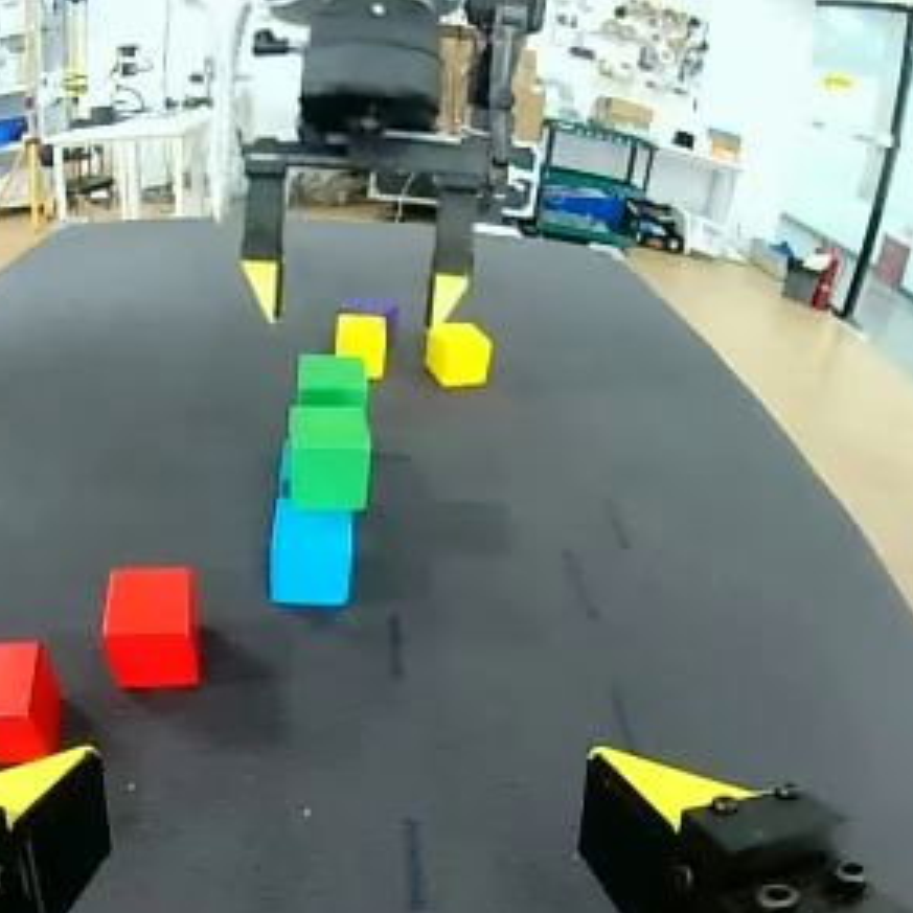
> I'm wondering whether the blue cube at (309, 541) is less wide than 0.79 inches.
no
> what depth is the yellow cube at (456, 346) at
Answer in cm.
39.6 centimeters
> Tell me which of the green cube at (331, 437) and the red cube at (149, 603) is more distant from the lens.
the green cube
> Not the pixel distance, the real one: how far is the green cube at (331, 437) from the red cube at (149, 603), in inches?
3.5 inches
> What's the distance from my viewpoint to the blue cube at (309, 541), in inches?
9.7 inches
